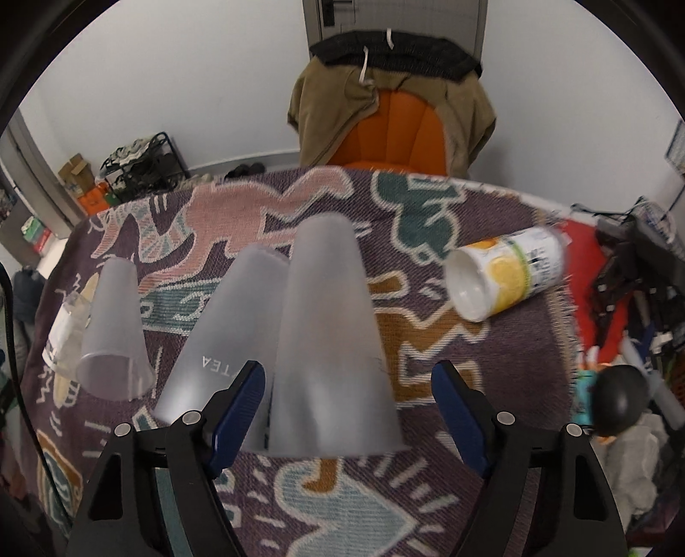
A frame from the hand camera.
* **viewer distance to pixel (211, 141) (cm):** 136
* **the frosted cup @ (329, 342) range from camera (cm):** 15
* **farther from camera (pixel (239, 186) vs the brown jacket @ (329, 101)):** brown jacket @ (329, 101)
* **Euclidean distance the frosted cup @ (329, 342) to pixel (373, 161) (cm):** 83
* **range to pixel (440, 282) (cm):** 24
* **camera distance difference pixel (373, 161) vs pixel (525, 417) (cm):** 65
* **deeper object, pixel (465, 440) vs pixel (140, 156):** pixel (140, 156)
